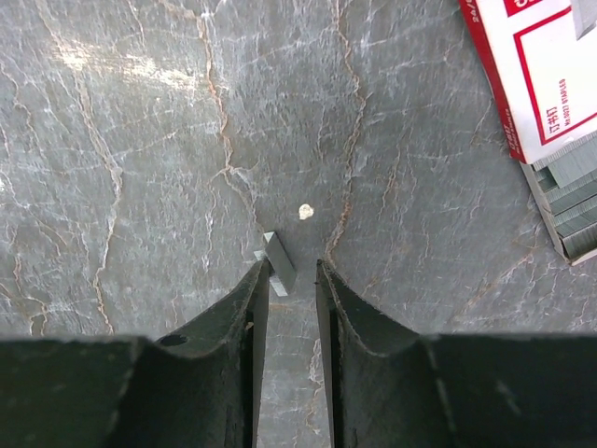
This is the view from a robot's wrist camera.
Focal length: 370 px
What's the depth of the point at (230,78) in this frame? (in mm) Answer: about 127 mm
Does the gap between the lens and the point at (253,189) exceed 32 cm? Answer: no
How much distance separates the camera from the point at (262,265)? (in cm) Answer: about 14.2 cm
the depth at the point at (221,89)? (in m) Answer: about 0.128 m
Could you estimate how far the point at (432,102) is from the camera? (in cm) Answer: about 13.1 cm
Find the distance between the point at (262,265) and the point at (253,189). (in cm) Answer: about 3.1 cm
